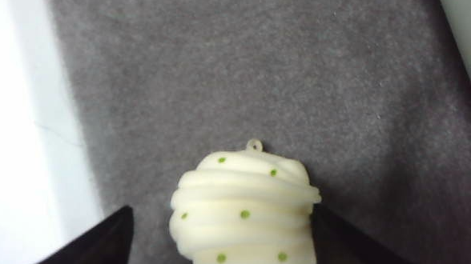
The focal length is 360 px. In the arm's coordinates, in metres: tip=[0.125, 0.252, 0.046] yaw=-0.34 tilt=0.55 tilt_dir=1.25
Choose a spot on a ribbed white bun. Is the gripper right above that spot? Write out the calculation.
Ribbed white bun: pixel (243, 223)
Where the gripper would land: (223, 217)
Error right in the image ~ 0.007 m
Error up in the image ~ -0.002 m
Image right, in the arm's axes = (cos(yaw), sin(yaw)) = (cos(-0.34), sin(-0.34)) = (0.943, -0.333)
Image up, in the arm's axes = (-sin(yaw), cos(yaw)) = (0.333, 0.943)
Move = error right * image right + error up * image up = 0.007 * (0.943, -0.333) + (-0.002) * (0.333, 0.943) = (0.006, -0.004) m
Goal = tip + move = (0.125, 0.252) + (0.006, -0.004) = (0.131, 0.248) m
Distance to move = sqrt(0.006**2 + (-0.004)**2) = 0.007 m
Lined up (within 0.02 m)? 0.007 < 0.02, so yes
